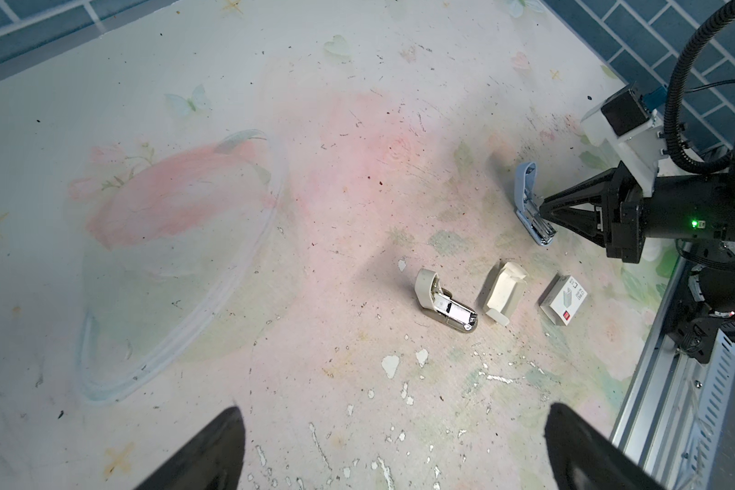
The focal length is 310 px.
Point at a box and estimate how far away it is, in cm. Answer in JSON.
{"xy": [568, 294], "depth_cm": 37.9}
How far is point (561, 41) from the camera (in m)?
0.545
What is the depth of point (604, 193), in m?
0.304
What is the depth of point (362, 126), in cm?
39.0
